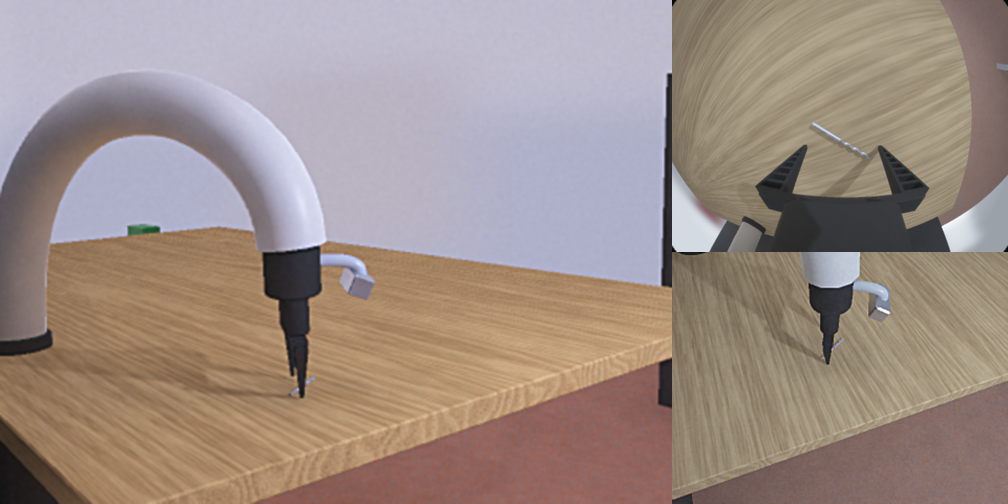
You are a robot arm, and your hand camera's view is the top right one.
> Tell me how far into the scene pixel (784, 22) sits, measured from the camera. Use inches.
Depth: 3.1 inches.
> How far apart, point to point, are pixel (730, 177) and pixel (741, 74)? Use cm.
Straight line: 20.5 centimeters.
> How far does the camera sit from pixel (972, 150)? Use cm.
It's roughly 107.5 centimeters from the lens.
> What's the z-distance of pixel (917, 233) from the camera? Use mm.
Estimated at 294 millimeters.
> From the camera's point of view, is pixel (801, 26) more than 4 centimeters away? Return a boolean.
true
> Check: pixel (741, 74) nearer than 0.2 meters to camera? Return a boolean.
true
